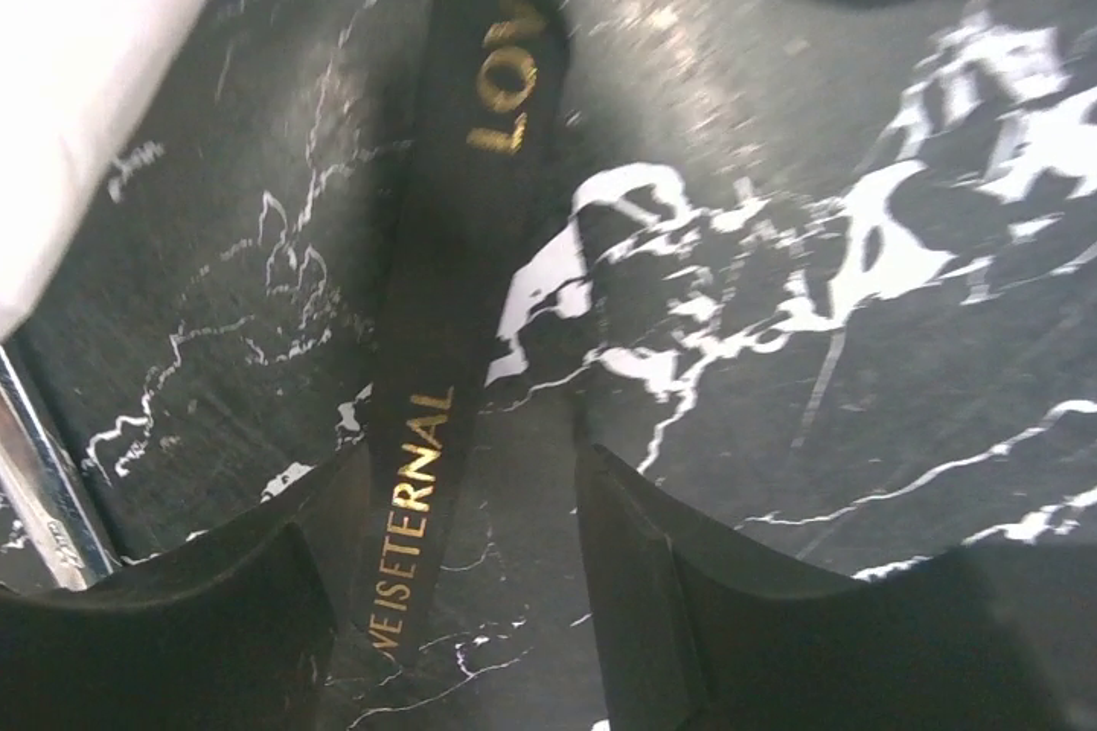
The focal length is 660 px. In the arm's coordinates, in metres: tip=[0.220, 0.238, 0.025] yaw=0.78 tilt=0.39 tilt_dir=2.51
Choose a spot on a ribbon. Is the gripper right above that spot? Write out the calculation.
Ribbon: pixel (419, 457)
Where the gripper would land: (473, 433)
Error right in the picture ≈ -0.013 m
Error up in the picture ≈ -0.009 m
Picture right, in the arm's axes = (cos(yaw), sin(yaw)) = (cos(0.78), sin(0.78)) = (0.711, 0.703)
Picture up, in the arm's axes = (-sin(yaw), cos(yaw)) = (-0.703, 0.711)
Move = error right * picture right + error up * picture up = -0.013 * (0.711, 0.703) + (-0.009) * (-0.703, 0.711) = (-0.003, -0.016) m
Goal = tip + move = (0.220, 0.238) + (-0.003, -0.016) = (0.217, 0.222) m
Length of the move = sqrt((-0.003)^2 + (-0.016)^2) = 0.016 m
Lined up (within 0.02 m)? 0.016 < 0.02, so yes
